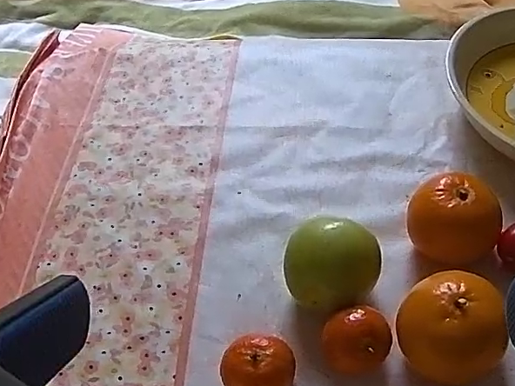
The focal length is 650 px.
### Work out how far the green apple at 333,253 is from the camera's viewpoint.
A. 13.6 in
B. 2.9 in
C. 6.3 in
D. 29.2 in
A.

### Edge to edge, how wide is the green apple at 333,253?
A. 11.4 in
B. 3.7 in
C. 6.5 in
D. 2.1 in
D.

